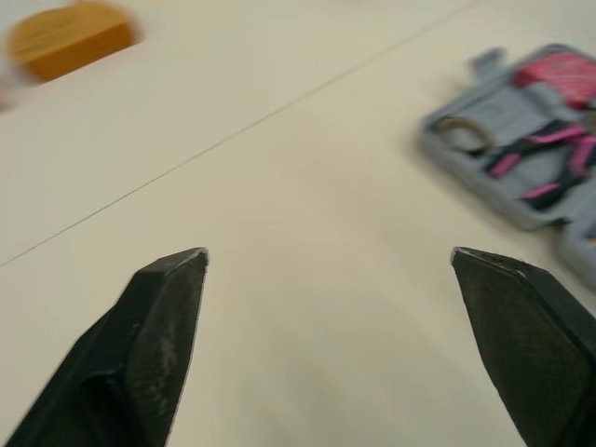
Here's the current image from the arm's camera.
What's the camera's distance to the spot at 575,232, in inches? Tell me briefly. It's 9.0 inches away.
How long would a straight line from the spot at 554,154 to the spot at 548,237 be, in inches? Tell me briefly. Around 2.9 inches.
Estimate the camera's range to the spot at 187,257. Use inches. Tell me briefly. That's 3.4 inches.
